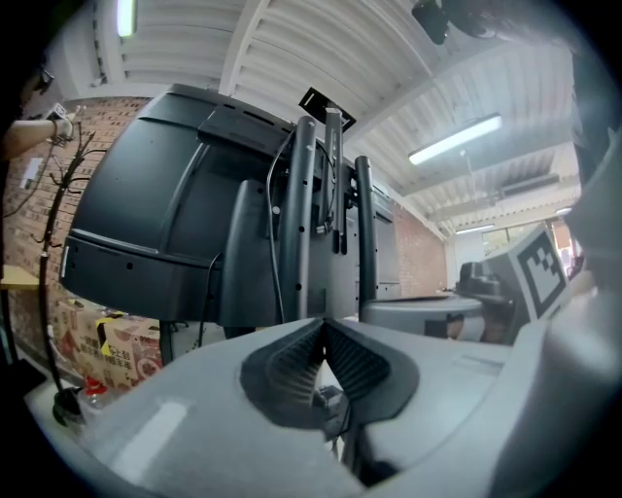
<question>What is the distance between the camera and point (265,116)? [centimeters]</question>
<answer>about 28.3 centimeters</answer>
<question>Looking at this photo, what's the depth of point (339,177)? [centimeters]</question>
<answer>about 38.6 centimeters</answer>
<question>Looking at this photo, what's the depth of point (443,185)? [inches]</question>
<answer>about 84.9 inches</answer>
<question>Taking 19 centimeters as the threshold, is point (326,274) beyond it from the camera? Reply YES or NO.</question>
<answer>YES</answer>
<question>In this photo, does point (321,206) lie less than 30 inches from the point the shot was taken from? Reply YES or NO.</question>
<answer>YES</answer>
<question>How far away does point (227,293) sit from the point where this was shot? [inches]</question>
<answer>about 9.2 inches</answer>
